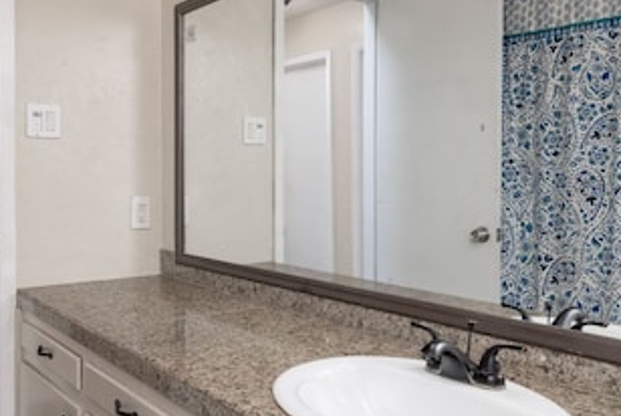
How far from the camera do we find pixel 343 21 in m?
1.67

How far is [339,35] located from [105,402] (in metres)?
1.07

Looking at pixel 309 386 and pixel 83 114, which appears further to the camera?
pixel 83 114

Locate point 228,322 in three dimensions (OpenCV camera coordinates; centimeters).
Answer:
(-21, 29, 158)

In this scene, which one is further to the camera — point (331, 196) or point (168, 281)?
point (168, 281)

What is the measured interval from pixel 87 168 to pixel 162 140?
0.31 metres

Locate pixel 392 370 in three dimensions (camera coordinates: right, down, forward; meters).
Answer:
(0.15, 0.30, 1.19)

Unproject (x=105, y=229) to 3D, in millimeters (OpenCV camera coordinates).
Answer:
(-733, 76, 2208)

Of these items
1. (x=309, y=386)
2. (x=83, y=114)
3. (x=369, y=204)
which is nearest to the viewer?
(x=309, y=386)

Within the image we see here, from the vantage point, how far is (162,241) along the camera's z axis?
2.35 m

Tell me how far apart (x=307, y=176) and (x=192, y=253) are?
2.04 feet

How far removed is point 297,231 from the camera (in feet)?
5.94

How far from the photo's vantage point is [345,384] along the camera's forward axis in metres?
1.18

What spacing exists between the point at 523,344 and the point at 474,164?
377mm

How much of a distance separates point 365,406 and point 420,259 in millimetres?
418

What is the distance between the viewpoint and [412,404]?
1146 mm

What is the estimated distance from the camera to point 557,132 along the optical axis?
4.07 ft

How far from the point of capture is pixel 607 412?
40.4 inches

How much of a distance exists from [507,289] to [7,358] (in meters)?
1.57

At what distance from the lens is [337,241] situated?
169 cm

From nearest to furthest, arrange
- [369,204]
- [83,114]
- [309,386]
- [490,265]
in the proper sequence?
[309,386]
[490,265]
[369,204]
[83,114]

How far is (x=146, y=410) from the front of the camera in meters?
1.23

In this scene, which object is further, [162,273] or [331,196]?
[162,273]
